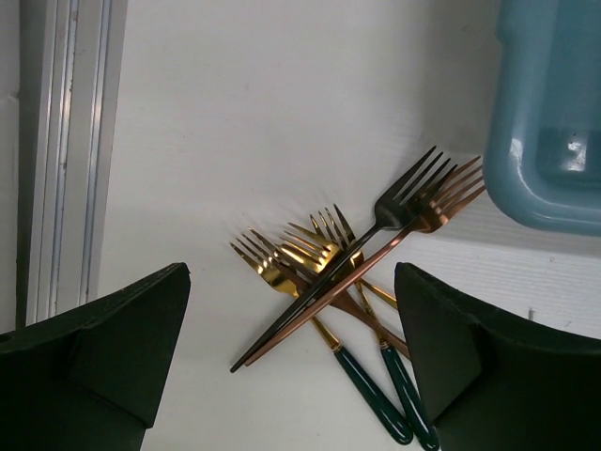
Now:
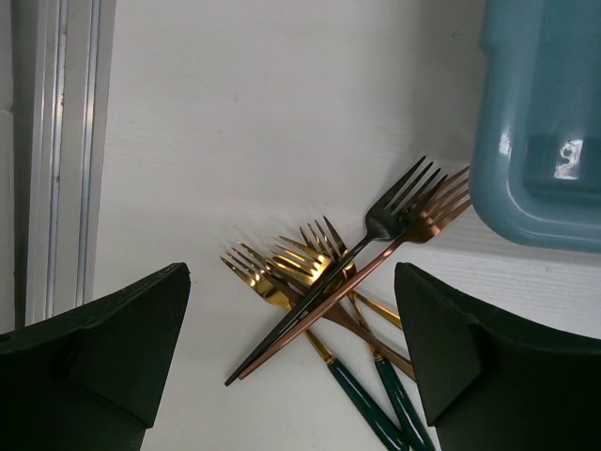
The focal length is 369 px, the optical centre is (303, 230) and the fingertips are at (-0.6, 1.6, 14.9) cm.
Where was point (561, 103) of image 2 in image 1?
[568, 98]
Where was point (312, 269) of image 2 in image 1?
[320, 257]
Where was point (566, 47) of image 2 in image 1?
[575, 43]
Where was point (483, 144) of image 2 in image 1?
[498, 130]
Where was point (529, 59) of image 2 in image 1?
[545, 48]
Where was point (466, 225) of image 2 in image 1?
[472, 215]
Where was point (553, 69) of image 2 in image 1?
[561, 64]
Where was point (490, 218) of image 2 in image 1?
[504, 203]
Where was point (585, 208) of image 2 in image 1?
[598, 193]
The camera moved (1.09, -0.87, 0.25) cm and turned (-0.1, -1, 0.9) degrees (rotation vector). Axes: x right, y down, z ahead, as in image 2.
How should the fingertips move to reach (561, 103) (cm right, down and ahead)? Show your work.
Same point in image 1: (568, 98)
Lens distortion: small
Without the rotation = (568, 98) rotated by (0.1, 1, -0.9) degrees = (576, 91)
Shift in x = 576 - 561 = 15 px
Pixels from centre = 576 - 303 = 273 px
Depth = (focal length * move right - pixels from centre * move ahead) / shift = (369 * 1.09 - 273 * 0.25) / 15 = (402.21 - 68.25) / 15 = 333.96 / 15 = 22.3 cm
Right of the camera: about 15.8 cm
Down from the camera: about -7.8 cm
Offset = (right, down, depth) - fingertips = (15.8, -7.8, 22.3) - (-0.6, 1.6, 14.9) = (16.4, -9.4, 7.4) cm
Between the fingers? no
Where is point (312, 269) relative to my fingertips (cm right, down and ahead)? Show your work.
Same point in image 1: (320, 257)
Lens distortion: small
Without the rotation = (320, 257) rotated by (0.1, 1, -0.9) degrees = (327, 256)
Shift in x = 327 - 312 = 15 px
Pixels from centre = 327 - 303 = 24 px
Depth = (focal length * move right - pixels from centre * move ahead) / shift = (369 * 1.09 - 24 * 0.25) / 15 = (402.21 - 6) / 15 = 396.21 / 15 = 26.4 cm
Right of the camera = (x - centre x) * depth / focal length = (312 - 303) * 26.4 / 369 = 0.6 cm
Down from the camera = (y - centre y) * depth / focal length = (269 - 230) * 26.4 / 369 = 2.8 cm
Offset = (right, down, depth) - fingertips = (0.6, 2.8, 26.4) - (-0.6, 1.6, 14.9) = (1.2, 1.2, 11.5) cm
Between the fingers? no
